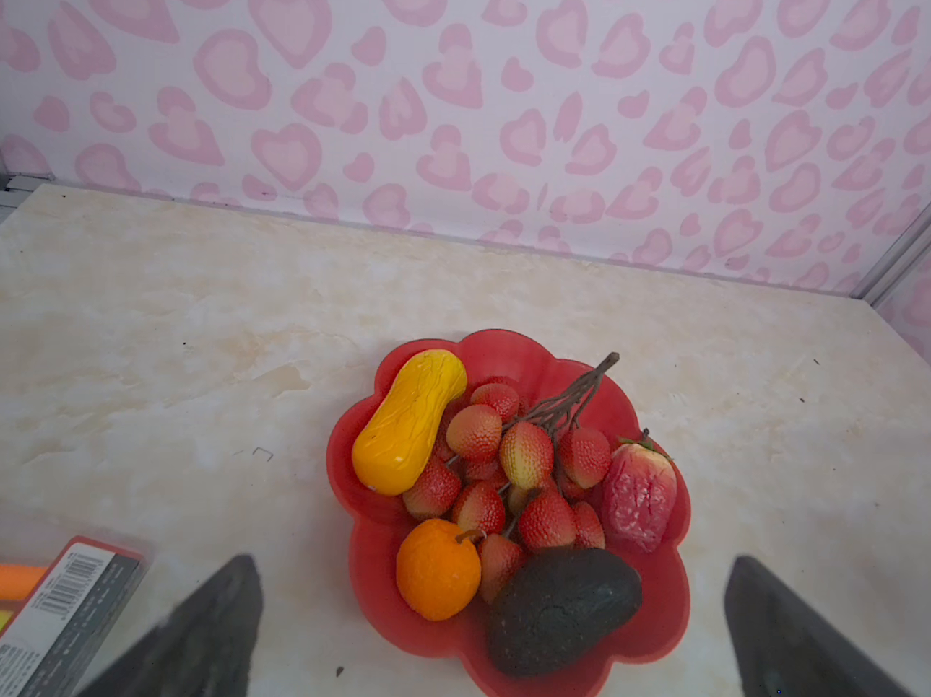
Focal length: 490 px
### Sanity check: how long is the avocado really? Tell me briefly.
My estimate is 8.8cm.

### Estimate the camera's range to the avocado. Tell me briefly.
Close to 26.6cm.

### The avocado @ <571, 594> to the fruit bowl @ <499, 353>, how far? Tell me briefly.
The distance is about 19.4cm.

